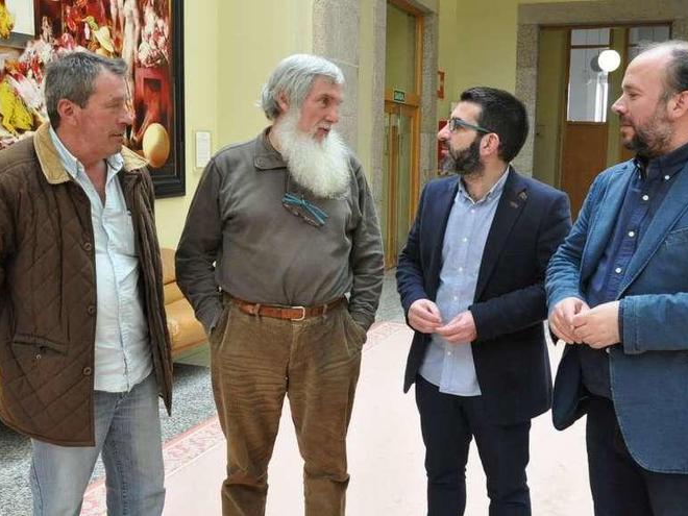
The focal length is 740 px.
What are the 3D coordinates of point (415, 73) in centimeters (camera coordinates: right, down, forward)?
(93, -240, 963)

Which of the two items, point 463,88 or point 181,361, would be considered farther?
point 463,88

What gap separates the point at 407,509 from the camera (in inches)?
121

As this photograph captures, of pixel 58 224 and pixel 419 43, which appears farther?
pixel 419 43

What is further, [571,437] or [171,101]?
[171,101]

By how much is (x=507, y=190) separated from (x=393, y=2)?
24.1 ft

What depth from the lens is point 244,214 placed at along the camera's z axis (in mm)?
2254

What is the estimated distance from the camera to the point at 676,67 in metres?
1.69

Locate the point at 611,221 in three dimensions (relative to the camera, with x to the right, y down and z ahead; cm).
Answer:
(68, -9, 188)

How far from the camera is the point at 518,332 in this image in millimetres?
2261

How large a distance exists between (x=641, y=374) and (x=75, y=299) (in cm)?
138

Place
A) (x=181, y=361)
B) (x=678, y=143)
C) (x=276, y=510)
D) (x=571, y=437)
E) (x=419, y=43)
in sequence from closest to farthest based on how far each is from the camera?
(x=678, y=143) < (x=276, y=510) < (x=571, y=437) < (x=181, y=361) < (x=419, y=43)

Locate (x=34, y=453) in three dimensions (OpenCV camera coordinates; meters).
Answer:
(-0.81, 0.51, 1.94)

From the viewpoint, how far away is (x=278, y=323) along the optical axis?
88.3 inches

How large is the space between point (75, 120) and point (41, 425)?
2.52 feet

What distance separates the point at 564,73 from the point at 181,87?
928 cm

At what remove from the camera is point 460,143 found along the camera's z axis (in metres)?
2.24

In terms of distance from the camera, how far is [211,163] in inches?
91.2

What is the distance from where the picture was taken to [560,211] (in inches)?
87.8

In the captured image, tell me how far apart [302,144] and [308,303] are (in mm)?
488

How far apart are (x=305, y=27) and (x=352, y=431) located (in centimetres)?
352

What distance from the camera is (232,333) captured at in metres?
2.28

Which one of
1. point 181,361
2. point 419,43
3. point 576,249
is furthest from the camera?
point 419,43
